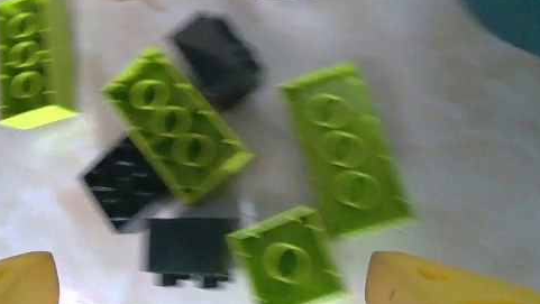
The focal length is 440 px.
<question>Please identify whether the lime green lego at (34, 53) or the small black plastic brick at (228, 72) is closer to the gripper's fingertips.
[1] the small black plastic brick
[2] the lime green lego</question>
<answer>[1] the small black plastic brick</answer>
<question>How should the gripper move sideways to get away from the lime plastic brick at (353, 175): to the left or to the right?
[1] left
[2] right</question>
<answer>[1] left</answer>
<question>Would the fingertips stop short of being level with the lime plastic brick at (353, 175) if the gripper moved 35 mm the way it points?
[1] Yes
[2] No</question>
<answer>[1] Yes</answer>
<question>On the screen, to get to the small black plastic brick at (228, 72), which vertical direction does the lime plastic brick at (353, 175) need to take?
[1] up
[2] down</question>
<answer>[1] up</answer>
